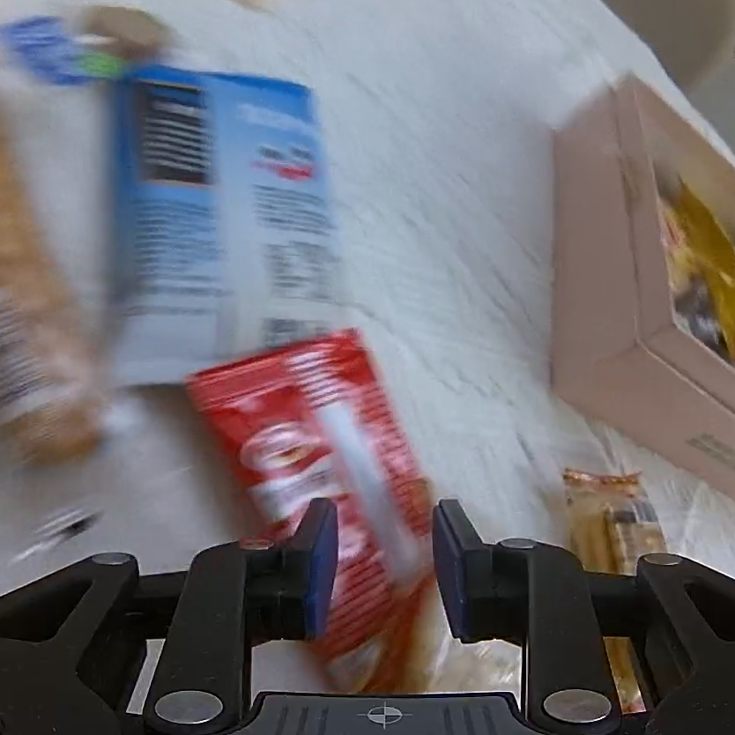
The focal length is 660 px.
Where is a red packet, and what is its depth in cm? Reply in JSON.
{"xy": [303, 425], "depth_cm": 19.8}
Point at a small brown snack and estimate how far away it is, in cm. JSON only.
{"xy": [15, 309], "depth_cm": 15.1}
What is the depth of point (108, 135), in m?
0.221
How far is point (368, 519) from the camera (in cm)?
19.9
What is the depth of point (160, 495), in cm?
18.1
